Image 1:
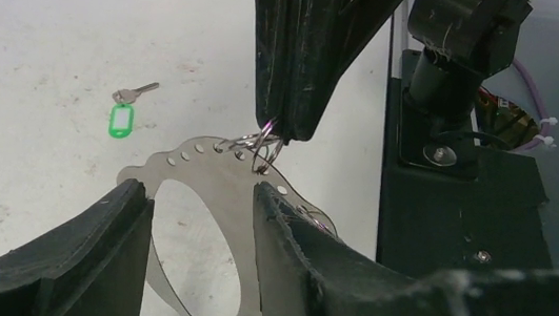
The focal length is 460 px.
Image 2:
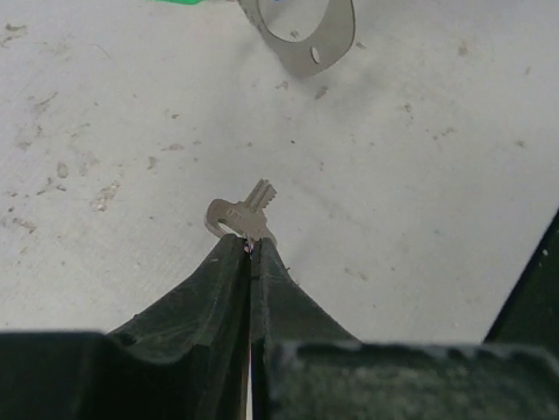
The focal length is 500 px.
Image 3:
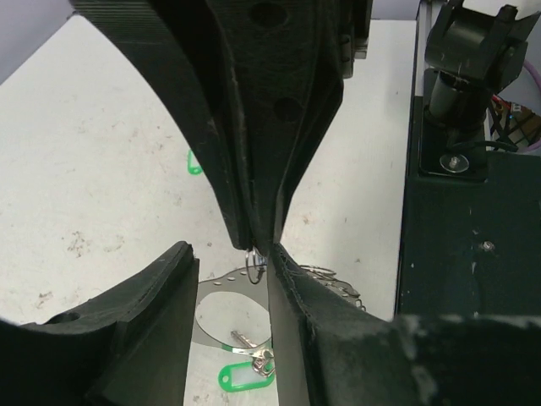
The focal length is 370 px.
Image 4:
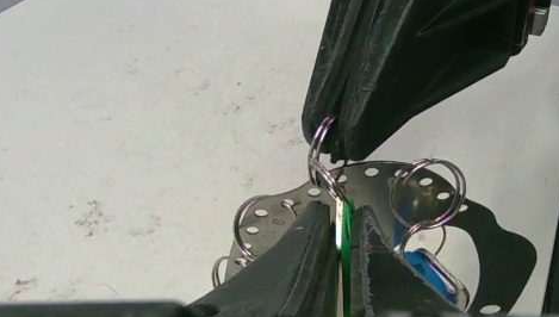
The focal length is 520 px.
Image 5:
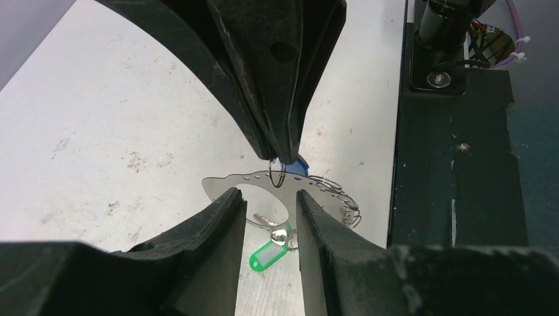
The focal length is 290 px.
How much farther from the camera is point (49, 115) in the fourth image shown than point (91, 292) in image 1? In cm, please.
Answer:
47.2
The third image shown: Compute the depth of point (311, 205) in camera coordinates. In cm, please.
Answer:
42.2
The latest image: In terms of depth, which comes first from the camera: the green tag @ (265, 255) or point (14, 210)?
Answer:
green tag @ (265, 255)
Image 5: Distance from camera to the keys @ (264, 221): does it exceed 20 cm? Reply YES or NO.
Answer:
YES
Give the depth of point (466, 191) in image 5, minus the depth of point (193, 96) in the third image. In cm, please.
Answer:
22.2
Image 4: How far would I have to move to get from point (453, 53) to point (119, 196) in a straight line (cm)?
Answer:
35.9
